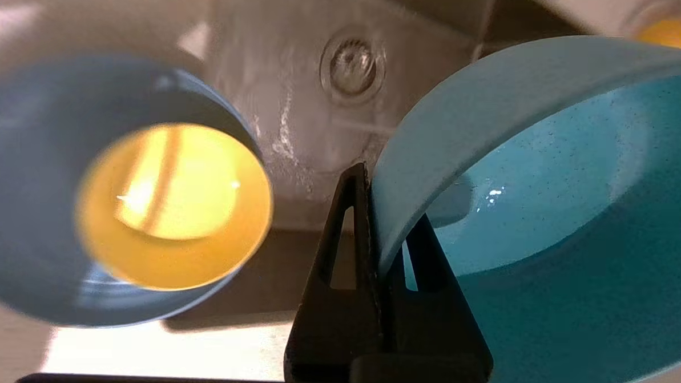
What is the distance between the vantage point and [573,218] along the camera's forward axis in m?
0.15

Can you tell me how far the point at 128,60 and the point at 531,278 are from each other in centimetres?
28.3

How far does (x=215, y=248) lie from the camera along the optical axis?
0.954 feet

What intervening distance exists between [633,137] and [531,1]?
0.40 metres

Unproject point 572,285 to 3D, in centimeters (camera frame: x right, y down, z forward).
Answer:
(9.2, 3.7, 14.7)

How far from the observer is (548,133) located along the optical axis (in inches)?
5.41

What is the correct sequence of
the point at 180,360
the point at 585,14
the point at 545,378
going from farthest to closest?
the point at 585,14 → the point at 180,360 → the point at 545,378

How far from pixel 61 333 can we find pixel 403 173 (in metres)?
0.32

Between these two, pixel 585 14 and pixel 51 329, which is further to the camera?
pixel 585 14

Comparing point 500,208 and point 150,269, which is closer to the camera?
point 500,208

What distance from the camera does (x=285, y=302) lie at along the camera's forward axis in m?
0.39

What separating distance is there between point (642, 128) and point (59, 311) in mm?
352

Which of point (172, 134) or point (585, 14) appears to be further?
point (585, 14)

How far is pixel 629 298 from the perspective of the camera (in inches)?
5.27

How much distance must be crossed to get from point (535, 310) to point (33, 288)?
12.40 inches

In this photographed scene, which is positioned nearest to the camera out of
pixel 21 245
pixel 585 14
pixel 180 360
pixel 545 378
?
pixel 545 378

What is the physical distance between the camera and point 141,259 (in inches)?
10.50

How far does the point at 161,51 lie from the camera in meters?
0.27

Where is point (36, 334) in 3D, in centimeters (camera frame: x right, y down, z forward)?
(-23.1, 10.9, 27.3)

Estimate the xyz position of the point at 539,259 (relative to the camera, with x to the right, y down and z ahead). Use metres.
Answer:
(0.085, 0.029, 0.158)

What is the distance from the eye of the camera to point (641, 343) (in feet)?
0.41

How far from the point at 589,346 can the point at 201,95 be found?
28.8 centimetres

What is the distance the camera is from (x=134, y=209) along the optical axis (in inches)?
10.70
